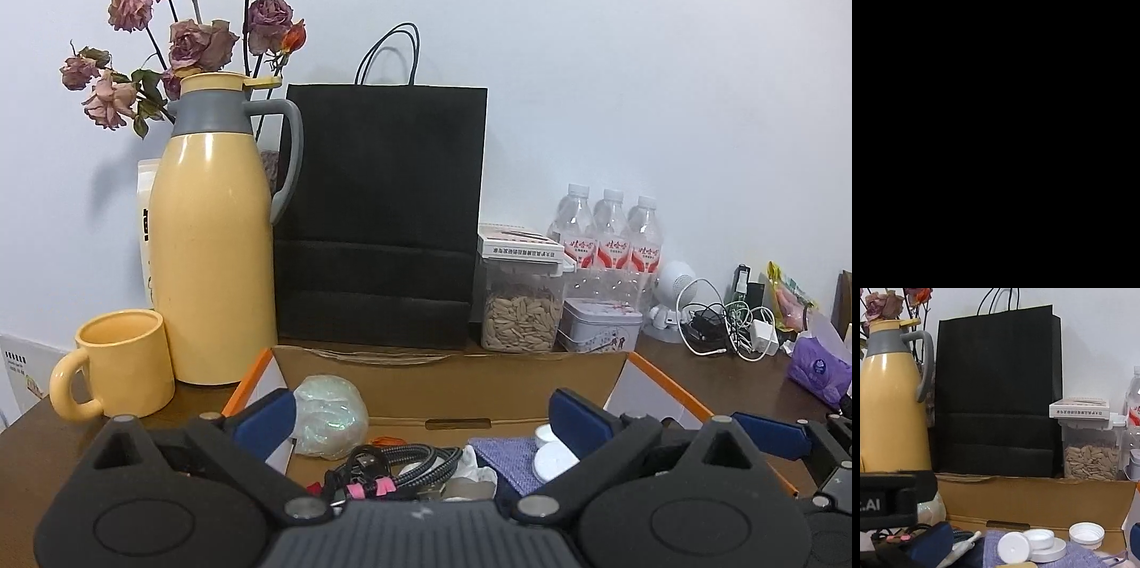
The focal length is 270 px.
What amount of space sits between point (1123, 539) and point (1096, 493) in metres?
0.066

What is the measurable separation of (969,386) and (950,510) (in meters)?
0.261

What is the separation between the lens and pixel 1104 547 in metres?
0.269

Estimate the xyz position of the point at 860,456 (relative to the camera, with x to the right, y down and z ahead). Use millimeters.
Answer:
(-257, 43, 449)

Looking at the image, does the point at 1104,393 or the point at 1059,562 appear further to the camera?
the point at 1104,393

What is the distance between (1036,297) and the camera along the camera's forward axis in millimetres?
561

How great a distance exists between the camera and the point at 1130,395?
0.492m

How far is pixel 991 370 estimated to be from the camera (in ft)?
1.676

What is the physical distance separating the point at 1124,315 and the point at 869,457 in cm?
57.1

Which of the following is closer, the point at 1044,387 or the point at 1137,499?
the point at 1137,499

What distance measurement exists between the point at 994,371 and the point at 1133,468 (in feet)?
1.010

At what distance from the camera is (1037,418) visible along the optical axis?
0.480m

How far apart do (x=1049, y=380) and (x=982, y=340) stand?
0.520ft

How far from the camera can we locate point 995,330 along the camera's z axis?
0.499 m

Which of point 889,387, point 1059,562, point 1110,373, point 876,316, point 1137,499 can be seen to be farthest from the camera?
point 1110,373

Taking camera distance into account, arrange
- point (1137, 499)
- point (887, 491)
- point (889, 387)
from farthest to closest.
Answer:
point (889, 387)
point (1137, 499)
point (887, 491)

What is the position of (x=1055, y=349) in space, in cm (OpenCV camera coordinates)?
(9.4, -14.1, 46.5)

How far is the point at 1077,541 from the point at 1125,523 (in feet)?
0.236

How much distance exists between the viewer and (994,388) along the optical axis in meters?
0.513

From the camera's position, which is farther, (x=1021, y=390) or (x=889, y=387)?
(x=1021, y=390)

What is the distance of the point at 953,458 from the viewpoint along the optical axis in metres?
0.561

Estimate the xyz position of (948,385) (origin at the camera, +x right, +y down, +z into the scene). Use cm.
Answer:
(-10.7, -8.8, 55.4)

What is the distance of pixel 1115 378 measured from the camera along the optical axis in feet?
1.732
